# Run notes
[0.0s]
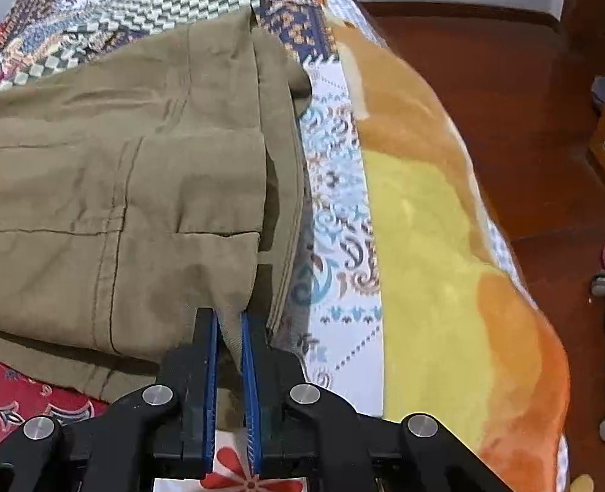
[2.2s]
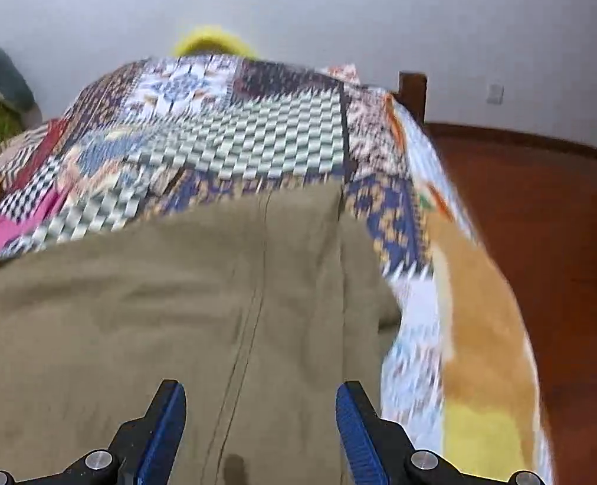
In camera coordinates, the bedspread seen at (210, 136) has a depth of 50.1 cm.
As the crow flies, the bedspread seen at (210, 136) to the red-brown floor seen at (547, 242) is 119.9 cm.
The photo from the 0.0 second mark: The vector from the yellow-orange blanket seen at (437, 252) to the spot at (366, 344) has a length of 7.3 cm.
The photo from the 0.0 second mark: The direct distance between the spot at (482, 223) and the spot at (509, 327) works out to 11.0 cm.
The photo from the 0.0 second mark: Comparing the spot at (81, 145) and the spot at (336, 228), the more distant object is the spot at (336, 228).
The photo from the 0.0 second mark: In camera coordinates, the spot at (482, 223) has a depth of 26.9 cm.
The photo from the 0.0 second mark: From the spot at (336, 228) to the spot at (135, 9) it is 50.5 cm.
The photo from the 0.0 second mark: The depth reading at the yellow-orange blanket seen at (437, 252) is 20.6 cm.
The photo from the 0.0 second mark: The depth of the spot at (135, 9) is 45.3 cm.
